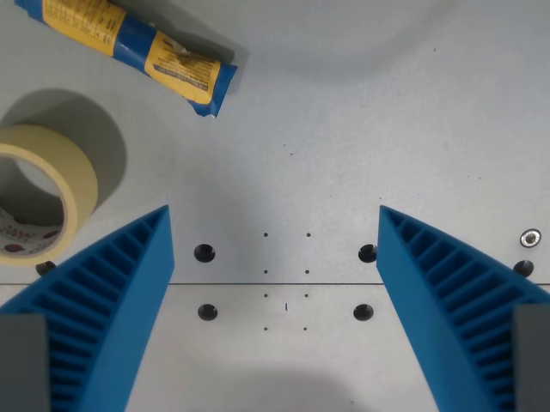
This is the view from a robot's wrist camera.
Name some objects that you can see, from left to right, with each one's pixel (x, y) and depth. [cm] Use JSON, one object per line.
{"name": "beige masking tape roll", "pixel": [61, 160], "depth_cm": 37.1}
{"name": "blue and yellow tube", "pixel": [102, 26], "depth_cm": 33.4}
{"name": "small metal washer", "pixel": [530, 238], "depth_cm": 43.9}

